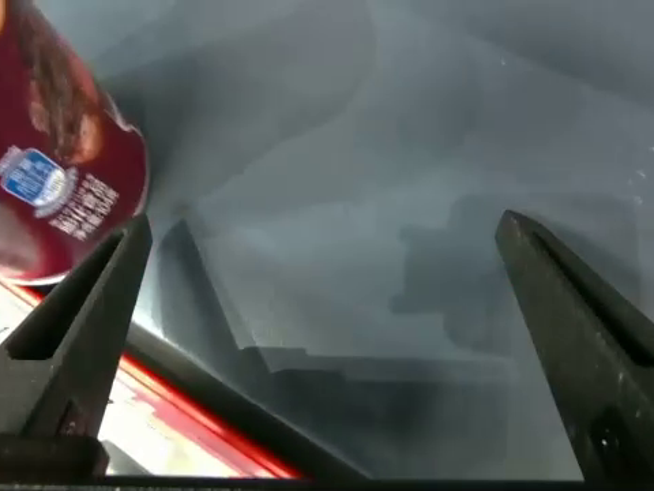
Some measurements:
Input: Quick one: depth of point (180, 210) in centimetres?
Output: approximately 14.1 centimeters
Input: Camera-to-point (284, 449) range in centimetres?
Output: approximately 12.5 centimeters
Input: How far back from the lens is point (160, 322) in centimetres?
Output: approximately 13.1 centimeters
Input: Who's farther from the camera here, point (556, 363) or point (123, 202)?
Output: point (123, 202)
